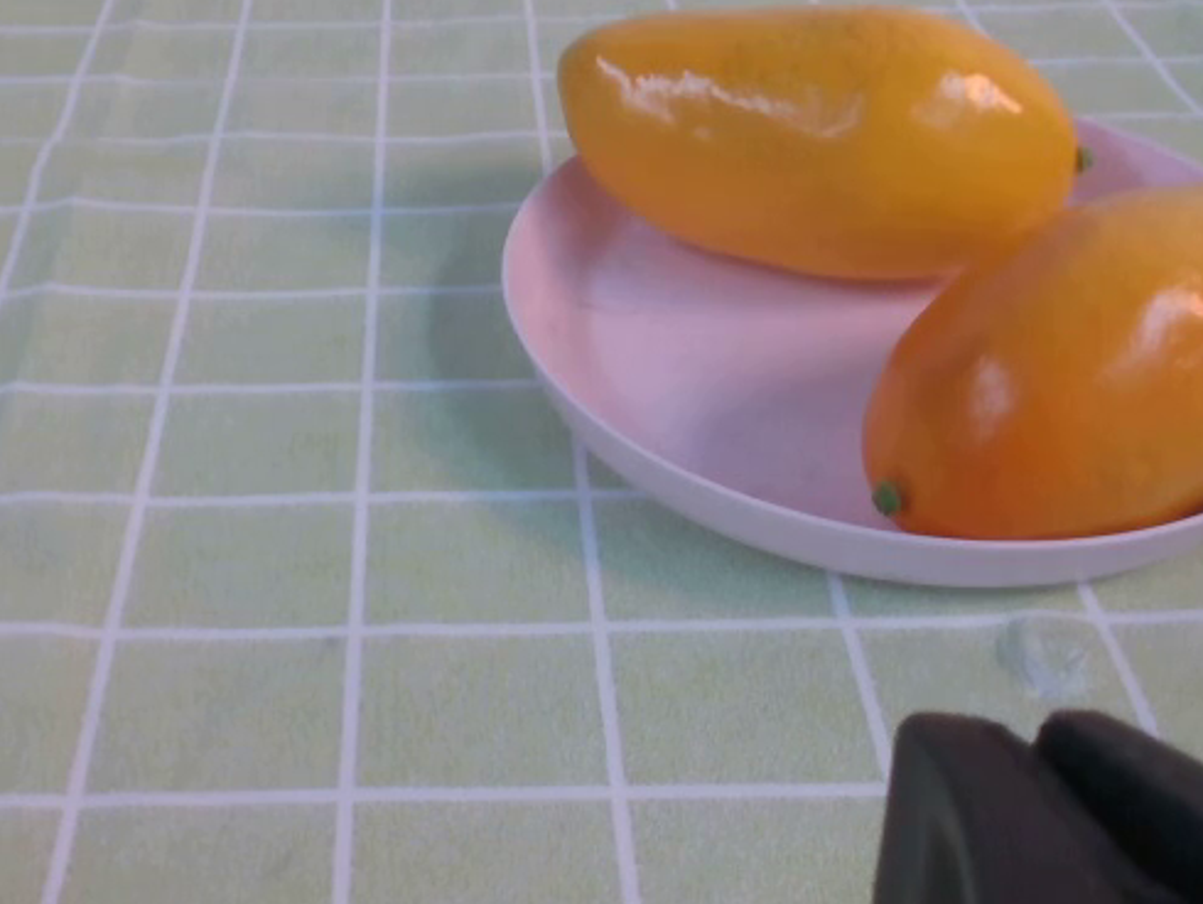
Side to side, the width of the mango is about 2.4 inches.
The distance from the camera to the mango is 13.2 inches.
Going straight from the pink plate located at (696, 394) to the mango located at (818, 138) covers 2.5 inches.
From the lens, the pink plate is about 13.5 inches away.
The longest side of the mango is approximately 4.5 inches.
